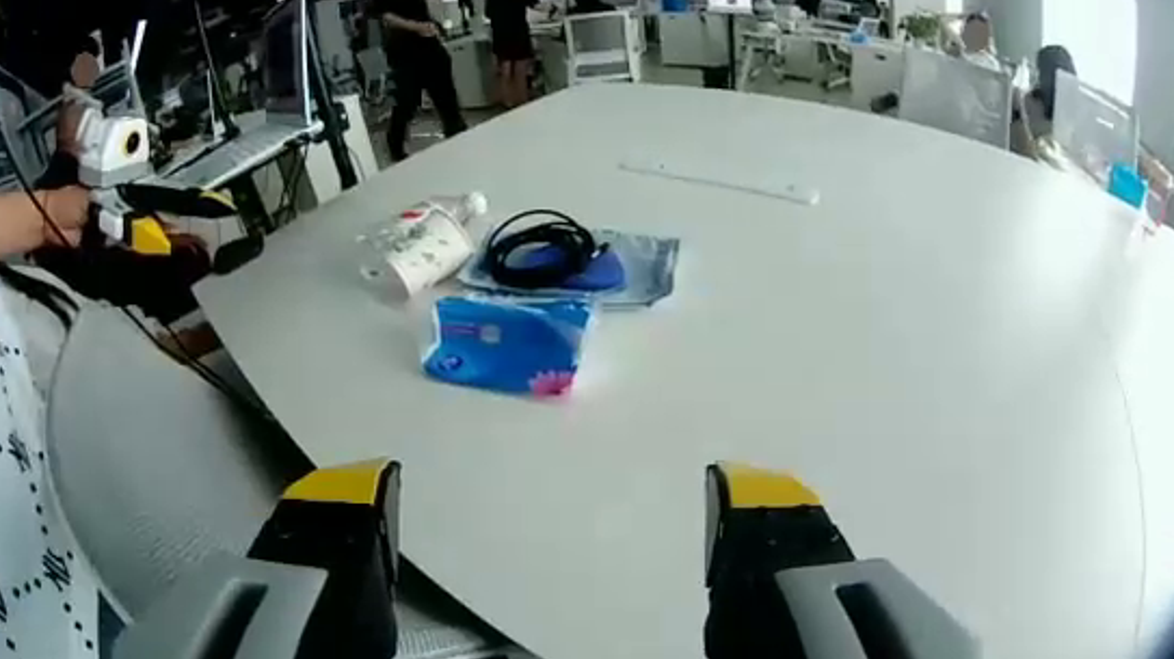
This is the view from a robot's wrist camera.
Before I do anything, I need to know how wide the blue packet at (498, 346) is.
0.070 metres
